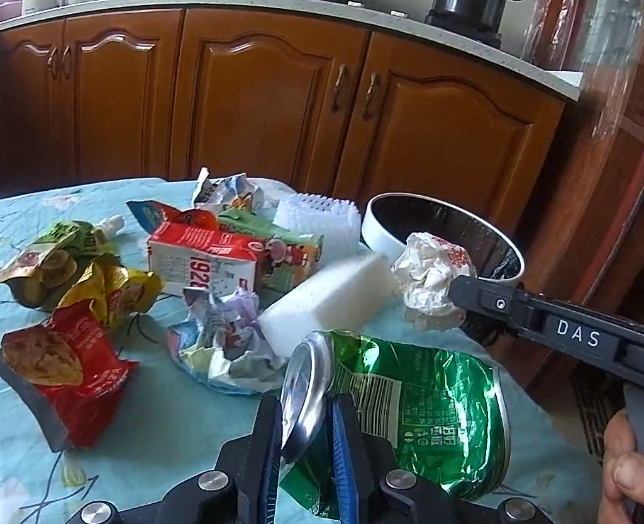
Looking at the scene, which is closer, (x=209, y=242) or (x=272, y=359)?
(x=272, y=359)

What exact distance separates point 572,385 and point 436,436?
128.9 centimetres

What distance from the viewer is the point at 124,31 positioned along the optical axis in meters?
0.833

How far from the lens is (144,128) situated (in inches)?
38.09

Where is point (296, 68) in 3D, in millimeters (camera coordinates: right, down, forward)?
(-53, -444, 815)

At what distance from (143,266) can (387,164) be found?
687 mm

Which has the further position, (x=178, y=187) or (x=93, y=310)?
(x=178, y=187)

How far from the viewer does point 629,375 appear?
11.2 cm

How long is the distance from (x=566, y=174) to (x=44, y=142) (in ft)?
5.117

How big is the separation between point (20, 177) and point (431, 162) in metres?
1.424

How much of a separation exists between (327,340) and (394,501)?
6.9 cm

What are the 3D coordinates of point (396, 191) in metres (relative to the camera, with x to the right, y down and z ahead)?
(0.176, -0.170, 0.909)

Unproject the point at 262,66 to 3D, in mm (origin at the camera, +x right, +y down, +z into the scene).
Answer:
(-132, -460, 827)

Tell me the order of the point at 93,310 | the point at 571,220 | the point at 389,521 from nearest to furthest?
the point at 389,521 → the point at 93,310 → the point at 571,220

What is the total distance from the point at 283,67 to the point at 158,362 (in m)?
0.782

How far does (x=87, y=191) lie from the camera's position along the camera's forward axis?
41.0cm

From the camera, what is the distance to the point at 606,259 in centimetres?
51.4

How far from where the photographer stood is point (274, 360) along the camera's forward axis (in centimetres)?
21.9

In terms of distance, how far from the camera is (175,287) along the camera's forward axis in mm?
289

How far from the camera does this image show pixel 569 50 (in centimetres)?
82.1

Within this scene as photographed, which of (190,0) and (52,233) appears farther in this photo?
(190,0)

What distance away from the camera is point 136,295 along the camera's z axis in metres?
0.235

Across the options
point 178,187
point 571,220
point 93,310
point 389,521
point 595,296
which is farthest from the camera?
point 571,220
